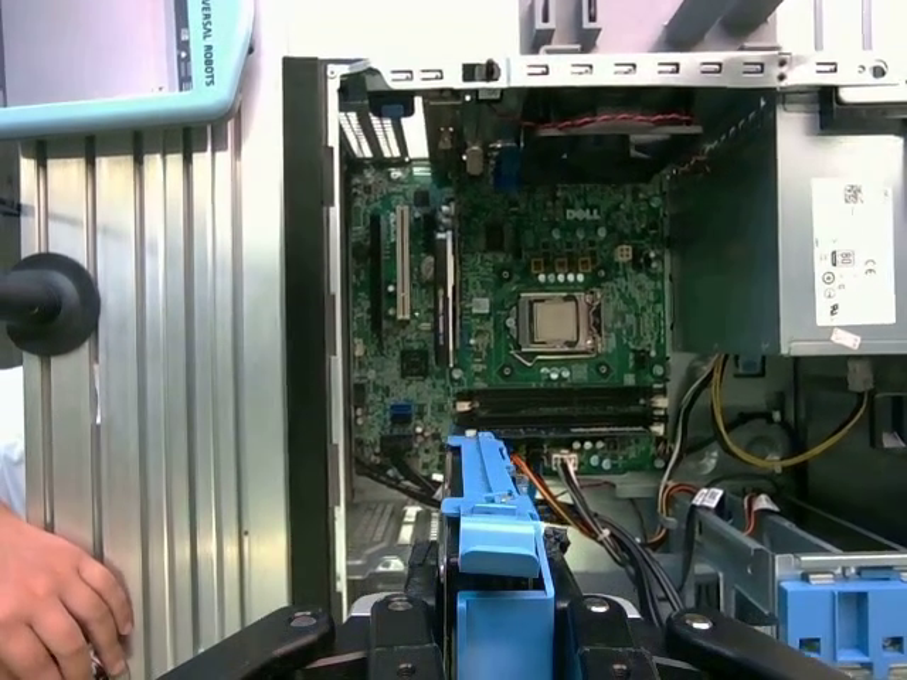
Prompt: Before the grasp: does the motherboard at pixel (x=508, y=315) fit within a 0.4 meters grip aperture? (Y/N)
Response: Y

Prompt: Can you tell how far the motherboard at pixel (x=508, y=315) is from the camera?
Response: 43.4 centimeters

